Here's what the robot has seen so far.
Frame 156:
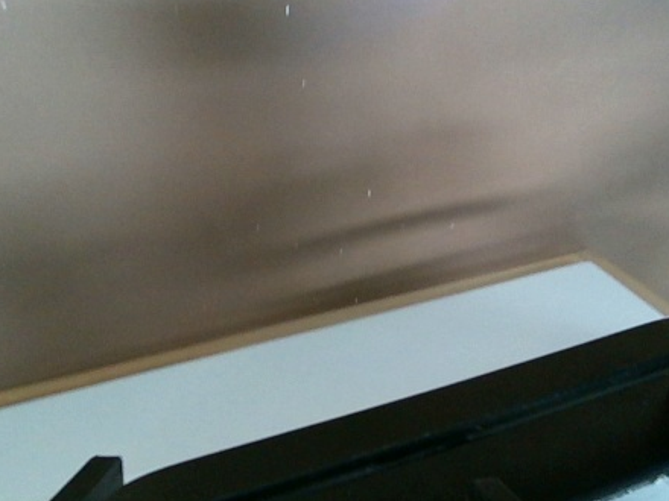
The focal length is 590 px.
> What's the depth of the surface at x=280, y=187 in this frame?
26.0 cm
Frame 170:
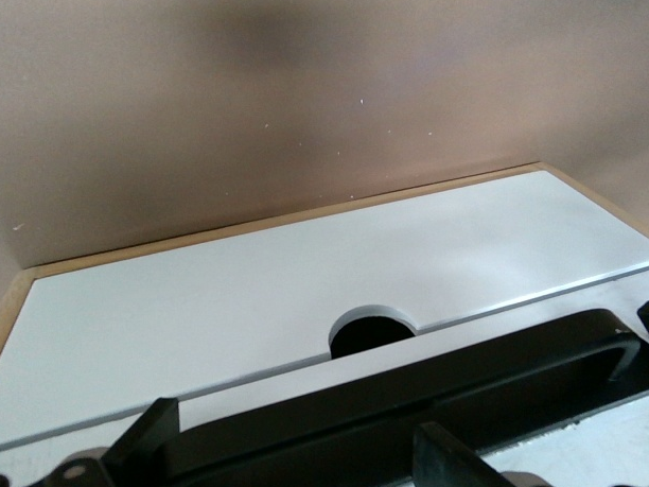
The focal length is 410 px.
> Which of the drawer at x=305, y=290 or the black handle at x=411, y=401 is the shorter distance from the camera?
The black handle
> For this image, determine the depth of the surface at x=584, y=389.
15.3 cm
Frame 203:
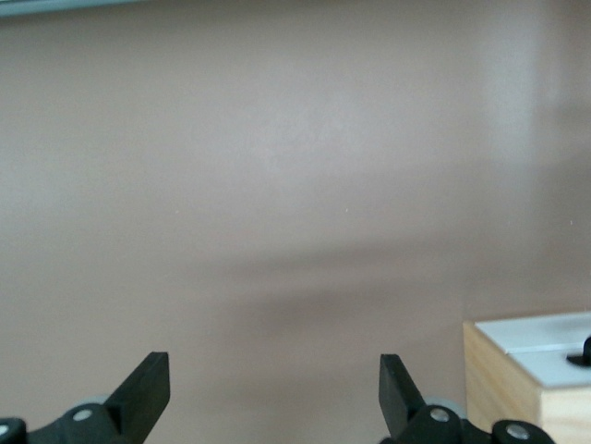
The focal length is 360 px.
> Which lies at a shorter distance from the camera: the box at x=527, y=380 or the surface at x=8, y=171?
The box at x=527, y=380
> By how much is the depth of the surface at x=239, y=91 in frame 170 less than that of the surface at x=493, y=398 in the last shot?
30.7 cm
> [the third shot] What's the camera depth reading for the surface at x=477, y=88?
54.8 cm
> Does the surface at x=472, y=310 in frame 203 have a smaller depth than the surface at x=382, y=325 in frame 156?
No
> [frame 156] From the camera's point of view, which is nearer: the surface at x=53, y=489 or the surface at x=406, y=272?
The surface at x=53, y=489
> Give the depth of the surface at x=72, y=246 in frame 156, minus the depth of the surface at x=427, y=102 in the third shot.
-31.1 cm
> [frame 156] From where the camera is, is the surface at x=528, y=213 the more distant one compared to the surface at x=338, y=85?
Yes
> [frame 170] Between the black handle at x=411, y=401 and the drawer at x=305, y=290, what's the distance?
9.2 cm
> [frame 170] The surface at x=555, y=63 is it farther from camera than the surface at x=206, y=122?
Yes
